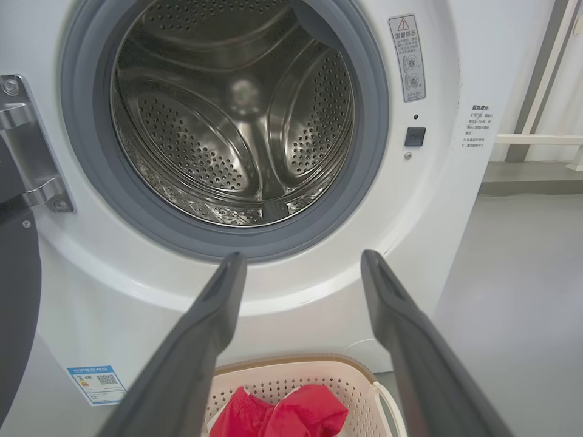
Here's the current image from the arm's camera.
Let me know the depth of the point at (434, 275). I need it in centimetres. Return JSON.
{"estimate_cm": 45}
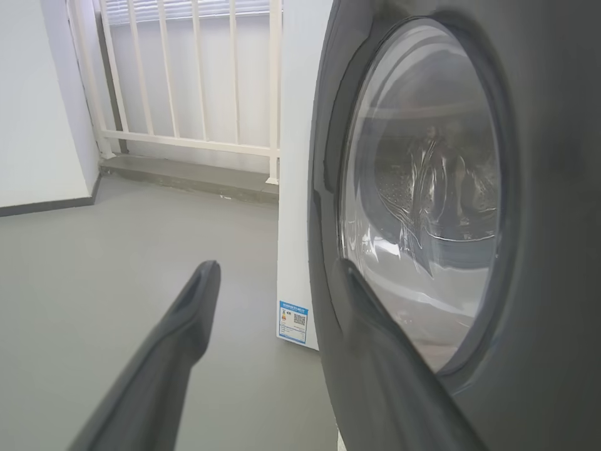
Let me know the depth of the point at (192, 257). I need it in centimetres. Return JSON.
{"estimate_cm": 106}
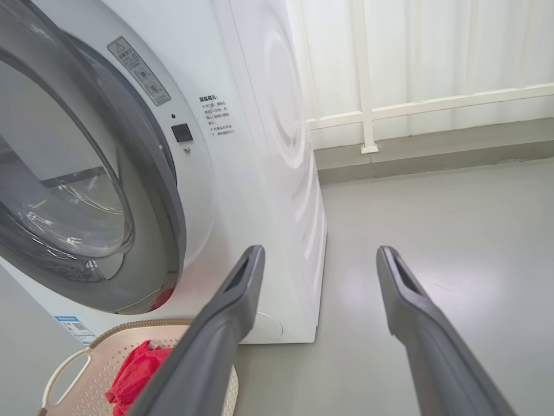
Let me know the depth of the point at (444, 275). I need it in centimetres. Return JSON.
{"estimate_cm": 71}
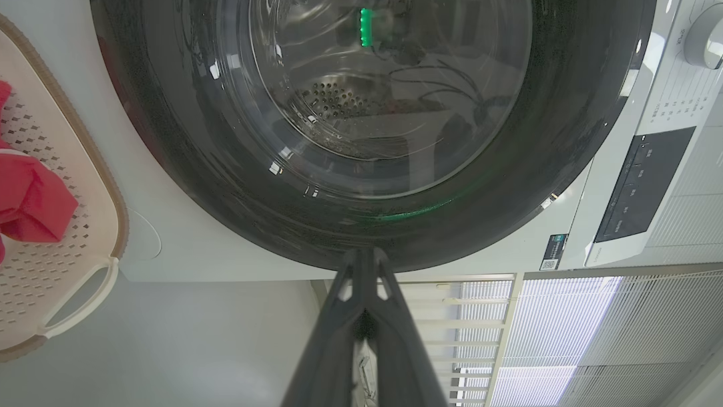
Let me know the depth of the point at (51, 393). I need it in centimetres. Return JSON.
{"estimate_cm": 44}
